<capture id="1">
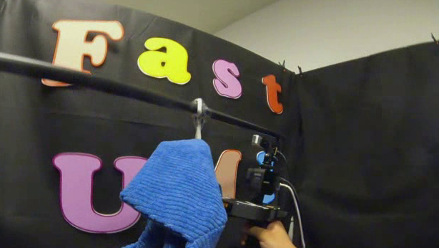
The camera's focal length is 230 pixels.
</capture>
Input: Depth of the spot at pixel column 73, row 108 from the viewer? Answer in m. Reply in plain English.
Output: Measured from the camera, the spot at pixel column 73, row 108 is 0.578 m away.
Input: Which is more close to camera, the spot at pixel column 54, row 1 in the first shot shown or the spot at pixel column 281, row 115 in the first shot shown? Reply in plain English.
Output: Between the spot at pixel column 54, row 1 in the first shot shown and the spot at pixel column 281, row 115 in the first shot shown, the one closer to the camera is the spot at pixel column 54, row 1 in the first shot shown.
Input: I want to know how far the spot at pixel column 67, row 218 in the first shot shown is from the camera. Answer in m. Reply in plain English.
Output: The scene depth at the spot at pixel column 67, row 218 in the first shot shown is 0.478 m.
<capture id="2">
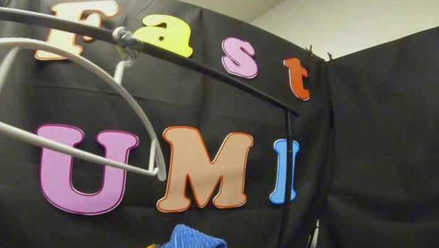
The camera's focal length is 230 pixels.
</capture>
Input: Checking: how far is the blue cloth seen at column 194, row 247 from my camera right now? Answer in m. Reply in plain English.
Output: Relative to the camera, the blue cloth seen at column 194, row 247 sits at a depth of 0.114 m.
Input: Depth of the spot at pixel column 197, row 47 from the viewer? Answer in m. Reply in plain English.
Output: Measured from the camera, the spot at pixel column 197, row 47 is 0.842 m away.
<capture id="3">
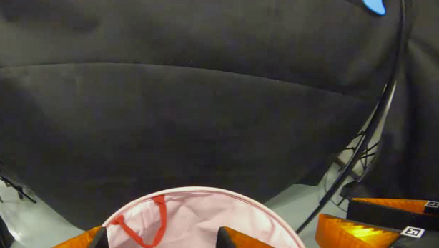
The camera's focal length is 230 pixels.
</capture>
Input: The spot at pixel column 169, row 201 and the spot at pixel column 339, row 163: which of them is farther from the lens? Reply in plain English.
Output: Checking the spot at pixel column 169, row 201 against the spot at pixel column 339, row 163, the farther from the camera turns out to be the spot at pixel column 339, row 163.
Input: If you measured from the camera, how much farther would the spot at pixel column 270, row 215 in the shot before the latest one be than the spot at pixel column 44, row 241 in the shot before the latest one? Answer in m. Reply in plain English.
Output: The difference in camera distance, the spot at pixel column 270, row 215 in the shot before the latest one minus the spot at pixel column 44, row 241 in the shot before the latest one, is 0.354 m.
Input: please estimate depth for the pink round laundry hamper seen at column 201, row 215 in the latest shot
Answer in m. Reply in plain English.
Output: The z-distance from the camera to the pink round laundry hamper seen at column 201, row 215 in the latest shot is 0.468 m.
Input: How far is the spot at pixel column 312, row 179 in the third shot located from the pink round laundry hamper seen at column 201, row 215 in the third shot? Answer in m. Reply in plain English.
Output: As the crow flies, the spot at pixel column 312, row 179 in the third shot to the pink round laundry hamper seen at column 201, row 215 in the third shot is 0.878 m.
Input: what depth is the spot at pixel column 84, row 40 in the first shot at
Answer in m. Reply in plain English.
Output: The spot at pixel column 84, row 40 in the first shot sits 0.644 m from the camera.
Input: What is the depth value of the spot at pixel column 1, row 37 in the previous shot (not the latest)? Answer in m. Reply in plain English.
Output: In camera coordinates, the spot at pixel column 1, row 37 in the previous shot (not the latest) has a depth of 0.442 m.
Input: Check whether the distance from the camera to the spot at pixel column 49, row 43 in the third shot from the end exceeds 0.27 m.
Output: yes
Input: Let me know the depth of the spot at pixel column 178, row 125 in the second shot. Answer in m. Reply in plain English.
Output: The camera is separated from the spot at pixel column 178, row 125 in the second shot by 0.684 m.
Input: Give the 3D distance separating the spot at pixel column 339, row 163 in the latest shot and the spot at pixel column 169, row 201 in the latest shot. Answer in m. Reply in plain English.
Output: The Euclidean distance from the spot at pixel column 339, row 163 in the latest shot to the spot at pixel column 169, row 201 in the latest shot measures 1.357 m.
